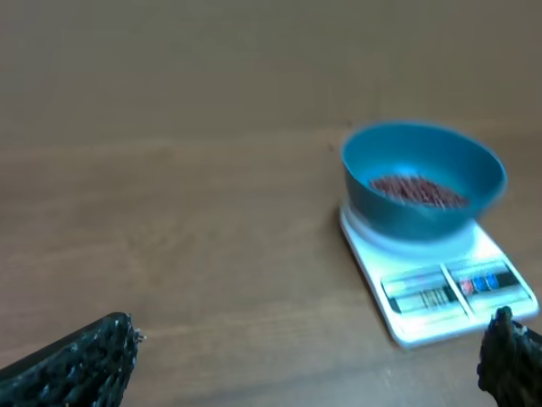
| the white scale at <445, 280> ahead of fingertips along the tool axis (m) | 0.221 |
| axial distance tip to the blue bowl at <395, 147> (m) | 0.374 |
| end effector lateral offset to the blue bowl at <395, 147> (m; positive means right) | 0.100 |
| the white scale at <445, 280> L/R of the gripper | right |
